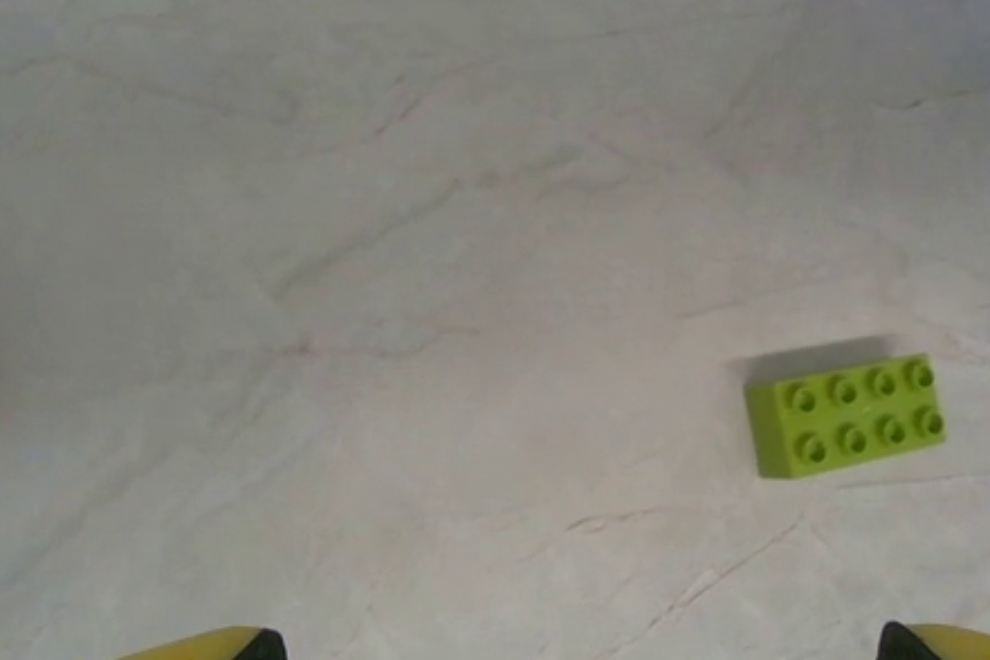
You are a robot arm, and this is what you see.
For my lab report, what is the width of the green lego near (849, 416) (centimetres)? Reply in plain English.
In reality, the green lego near (849, 416) is 3.0cm wide.

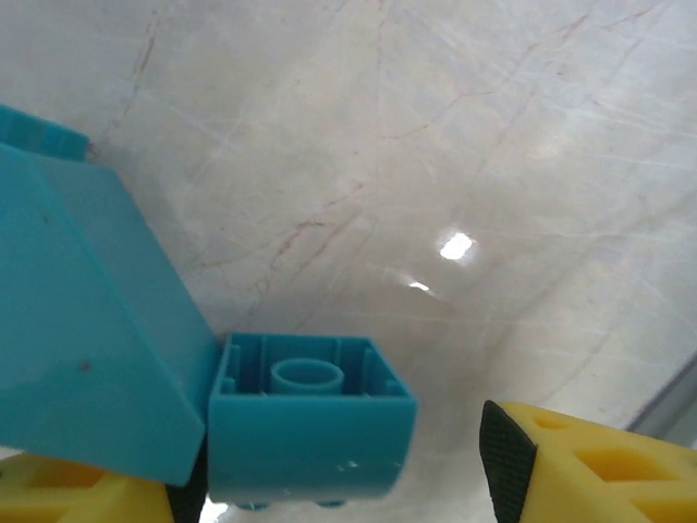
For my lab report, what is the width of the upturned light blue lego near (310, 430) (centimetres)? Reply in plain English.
In reality, the upturned light blue lego near (310, 430) is 3.1cm wide.

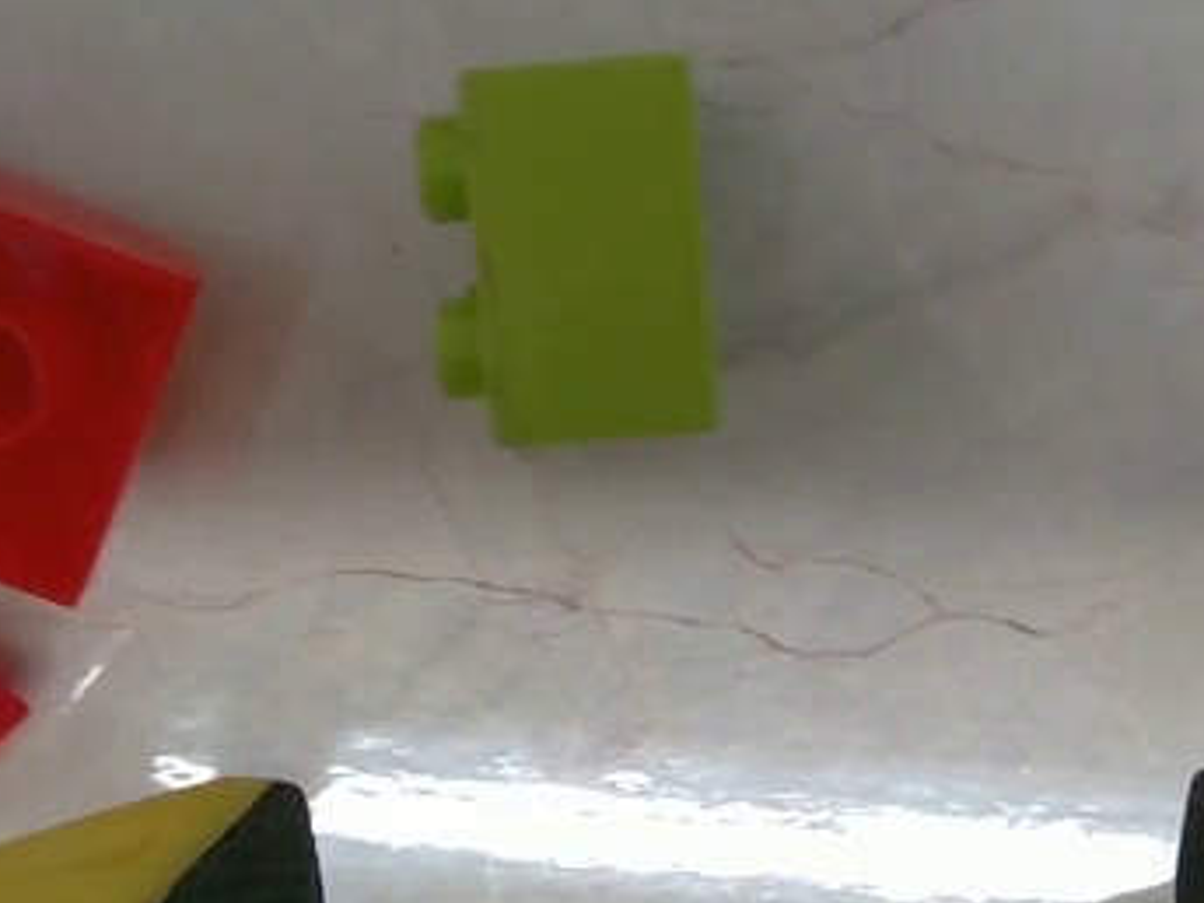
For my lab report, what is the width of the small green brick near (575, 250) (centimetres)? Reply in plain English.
In reality, the small green brick near (575, 250) is 1.9cm wide.

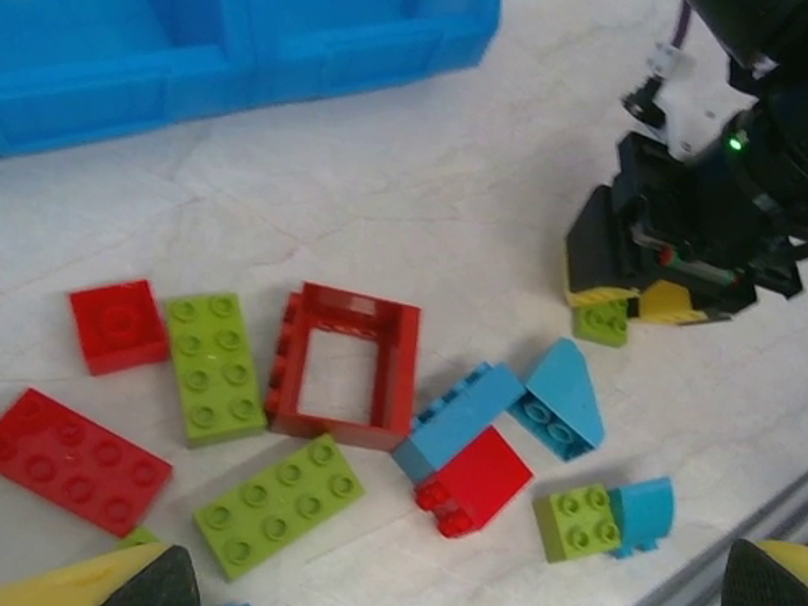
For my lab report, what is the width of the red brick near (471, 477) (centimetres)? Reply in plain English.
In reality, the red brick near (471, 477) is 3.0cm wide.

